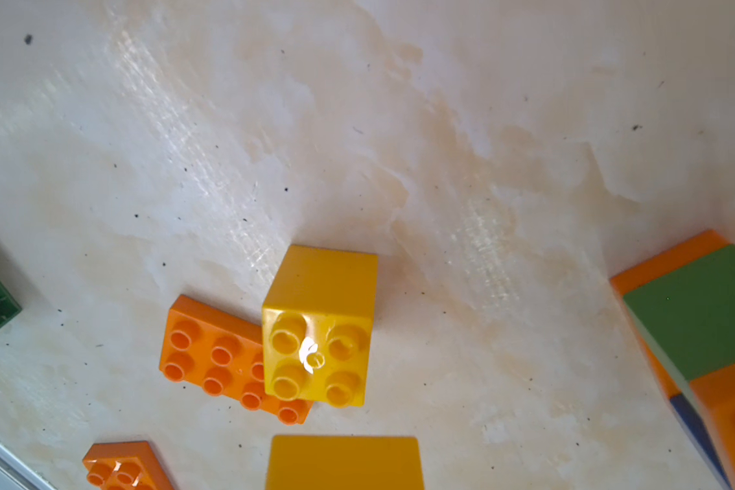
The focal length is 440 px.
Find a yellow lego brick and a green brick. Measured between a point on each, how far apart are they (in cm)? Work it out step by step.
Yellow lego brick: pixel (319, 300), depth ~ 12.8 cm
Green brick: pixel (721, 311), depth ~ 11.6 cm
Difference in the image plane ~ 10.7 cm
Depth difference = 12.8 - 11.6 = 1.2 cm
Straight-line distance = sqrt(difference in the image plane**2 + depth difference**2) = sqrt(10.7**2 + 1.2**2) = 10.8 cm
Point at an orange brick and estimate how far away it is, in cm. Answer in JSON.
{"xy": [125, 470], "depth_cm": 21.0}
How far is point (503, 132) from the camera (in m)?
0.131
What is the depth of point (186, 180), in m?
0.148
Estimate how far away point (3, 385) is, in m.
0.208
